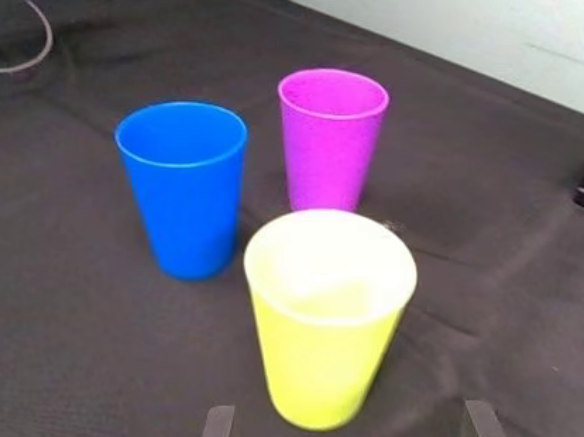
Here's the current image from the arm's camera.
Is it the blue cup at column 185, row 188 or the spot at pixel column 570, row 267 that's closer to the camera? the blue cup at column 185, row 188
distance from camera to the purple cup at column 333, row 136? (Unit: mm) 307 mm
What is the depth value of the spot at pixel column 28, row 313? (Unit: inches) 11.3 in
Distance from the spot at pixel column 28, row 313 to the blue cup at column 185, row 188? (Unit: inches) 4.3 in
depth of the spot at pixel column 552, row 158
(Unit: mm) 440 mm
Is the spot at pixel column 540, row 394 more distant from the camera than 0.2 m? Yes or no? yes
